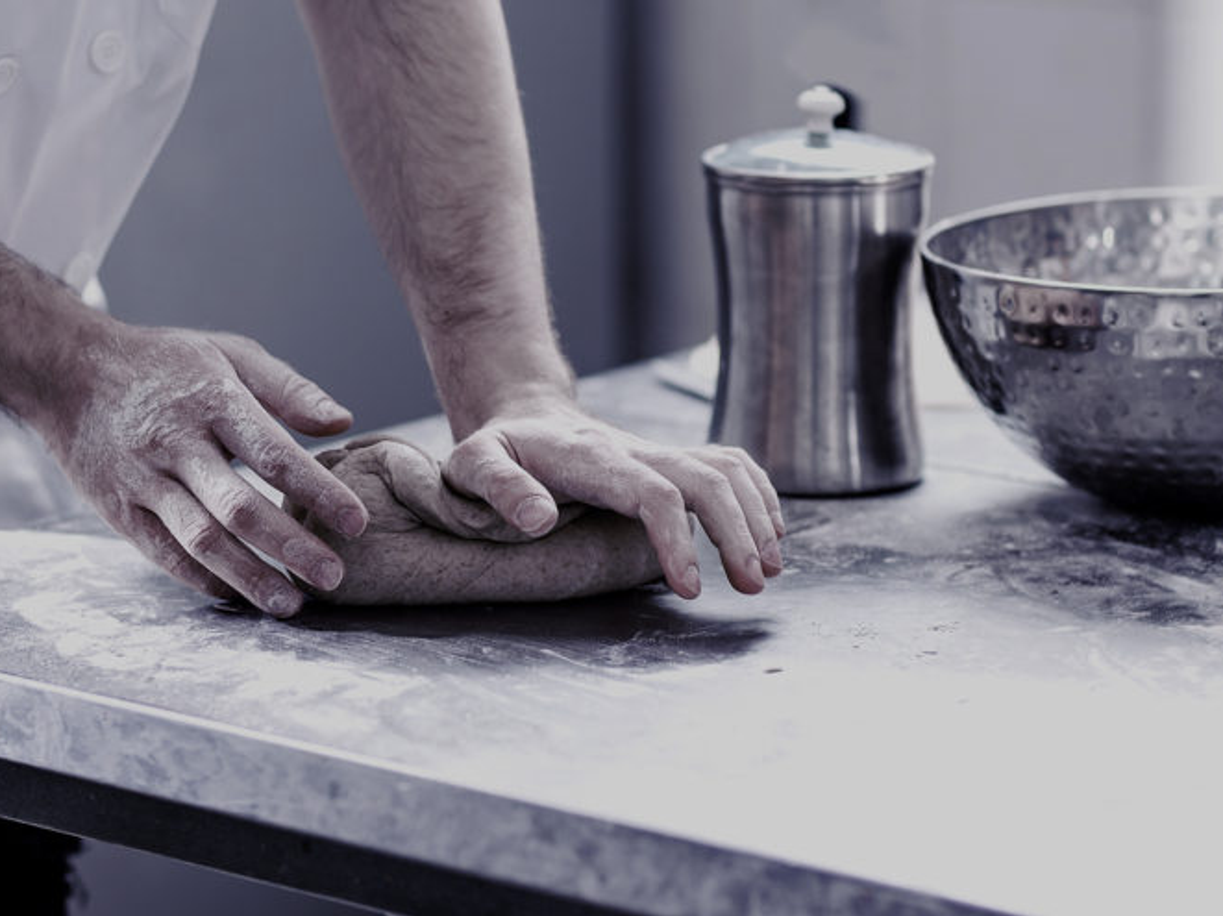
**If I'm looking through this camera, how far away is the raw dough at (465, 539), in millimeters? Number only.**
1313

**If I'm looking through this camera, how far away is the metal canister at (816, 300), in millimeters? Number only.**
1488

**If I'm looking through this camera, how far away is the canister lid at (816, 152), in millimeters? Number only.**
1497

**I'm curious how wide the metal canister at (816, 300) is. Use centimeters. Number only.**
9.4

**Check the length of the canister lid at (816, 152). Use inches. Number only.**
4.4

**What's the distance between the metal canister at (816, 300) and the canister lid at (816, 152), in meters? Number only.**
0.074

